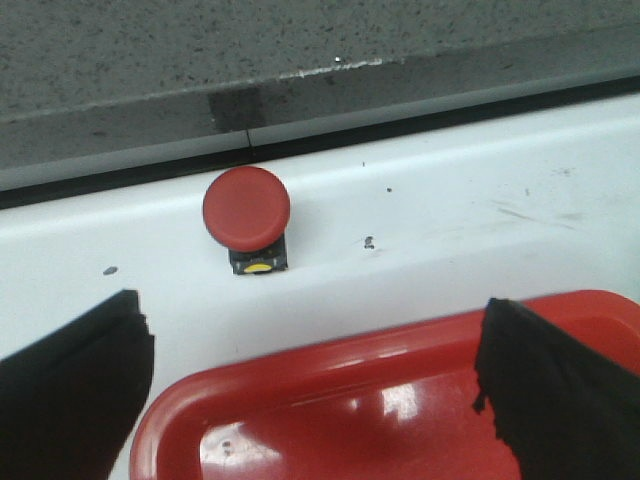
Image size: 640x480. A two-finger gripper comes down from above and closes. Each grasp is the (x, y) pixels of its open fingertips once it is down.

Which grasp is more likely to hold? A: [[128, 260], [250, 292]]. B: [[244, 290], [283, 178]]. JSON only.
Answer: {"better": "B", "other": "slips"}

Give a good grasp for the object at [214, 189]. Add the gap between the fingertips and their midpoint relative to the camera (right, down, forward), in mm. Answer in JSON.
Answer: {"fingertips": [[193, 249], [312, 209]], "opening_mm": 62, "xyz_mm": [-33, 5, 242]}

